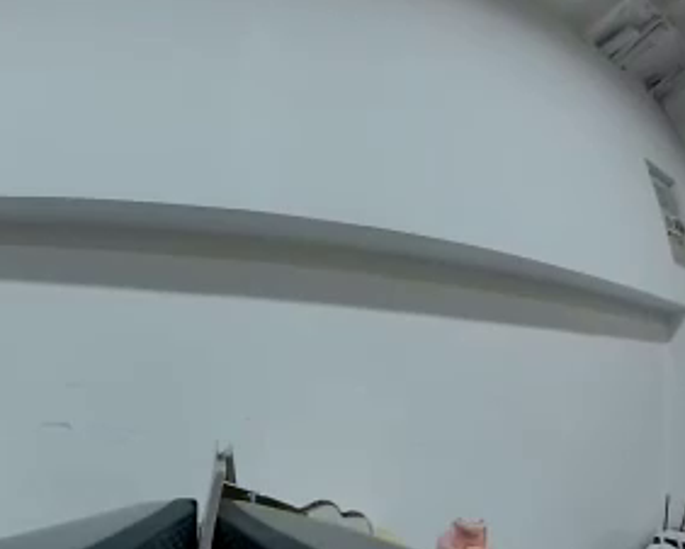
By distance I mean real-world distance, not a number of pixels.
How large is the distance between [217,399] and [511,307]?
101.7 cm

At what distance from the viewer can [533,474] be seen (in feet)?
3.803

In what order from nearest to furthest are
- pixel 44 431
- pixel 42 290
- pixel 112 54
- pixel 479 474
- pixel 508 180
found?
pixel 44 431 < pixel 42 290 < pixel 112 54 < pixel 479 474 < pixel 508 180

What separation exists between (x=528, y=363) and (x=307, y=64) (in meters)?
1.159

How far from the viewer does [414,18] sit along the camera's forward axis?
4.351 feet

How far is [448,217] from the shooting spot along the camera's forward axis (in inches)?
40.86

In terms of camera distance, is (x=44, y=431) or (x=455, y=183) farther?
(x=455, y=183)

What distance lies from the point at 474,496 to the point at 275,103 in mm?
1244

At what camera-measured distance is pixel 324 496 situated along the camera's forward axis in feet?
2.736

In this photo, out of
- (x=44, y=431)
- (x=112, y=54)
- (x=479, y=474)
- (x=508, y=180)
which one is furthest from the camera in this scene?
(x=508, y=180)

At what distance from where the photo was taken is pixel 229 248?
0.916m

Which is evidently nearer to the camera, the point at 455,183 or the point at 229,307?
the point at 229,307

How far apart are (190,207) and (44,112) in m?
0.437

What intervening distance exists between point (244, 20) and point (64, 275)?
0.892 metres

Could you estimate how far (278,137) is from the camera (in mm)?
886

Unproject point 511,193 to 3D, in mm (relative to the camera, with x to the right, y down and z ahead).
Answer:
(535, -258, 1199)

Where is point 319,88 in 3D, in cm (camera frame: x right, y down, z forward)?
(-4.1, -50.9, 99.6)

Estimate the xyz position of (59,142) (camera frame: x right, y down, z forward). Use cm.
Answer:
(-59.9, -33.0, 64.8)

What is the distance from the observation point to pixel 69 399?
0.636 metres

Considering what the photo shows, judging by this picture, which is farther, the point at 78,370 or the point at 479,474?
the point at 479,474

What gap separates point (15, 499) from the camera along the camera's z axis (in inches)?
19.78

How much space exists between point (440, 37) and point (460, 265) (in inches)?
33.66

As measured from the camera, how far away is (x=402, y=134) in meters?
1.064
